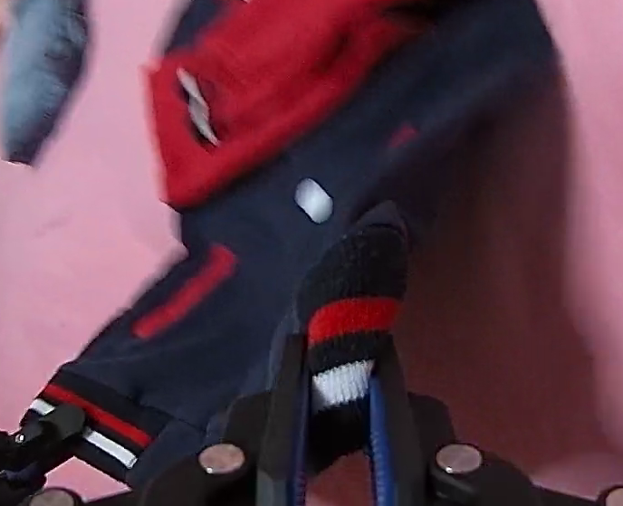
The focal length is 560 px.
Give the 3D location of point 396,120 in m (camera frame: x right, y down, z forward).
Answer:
(0.041, -0.064, 0.260)

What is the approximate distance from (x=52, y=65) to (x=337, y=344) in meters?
0.634

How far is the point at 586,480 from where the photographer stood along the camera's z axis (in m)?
0.204

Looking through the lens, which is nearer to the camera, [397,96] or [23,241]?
[397,96]

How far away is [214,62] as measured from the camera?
14.11 inches

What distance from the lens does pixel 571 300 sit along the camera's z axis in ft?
0.699

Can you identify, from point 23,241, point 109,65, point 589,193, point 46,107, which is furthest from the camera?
point 23,241

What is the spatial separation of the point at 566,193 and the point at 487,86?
0.187 feet

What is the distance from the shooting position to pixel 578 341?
210 mm

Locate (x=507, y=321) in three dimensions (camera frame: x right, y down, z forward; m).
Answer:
(0.086, 0.032, 0.234)

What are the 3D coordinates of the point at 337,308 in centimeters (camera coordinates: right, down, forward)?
(0.6, 1.2, 12.2)

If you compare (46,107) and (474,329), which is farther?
(46,107)

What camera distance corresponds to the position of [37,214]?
2.381 ft

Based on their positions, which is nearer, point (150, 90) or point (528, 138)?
point (528, 138)

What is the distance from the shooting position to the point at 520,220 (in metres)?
0.230

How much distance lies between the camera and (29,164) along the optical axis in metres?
0.756

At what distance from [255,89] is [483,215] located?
161 millimetres

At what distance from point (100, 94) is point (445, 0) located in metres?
0.450

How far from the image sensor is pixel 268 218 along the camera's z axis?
0.328m

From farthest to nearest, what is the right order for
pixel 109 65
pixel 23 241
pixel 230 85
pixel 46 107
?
1. pixel 23 241
2. pixel 46 107
3. pixel 109 65
4. pixel 230 85

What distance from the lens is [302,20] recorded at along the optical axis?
287 millimetres
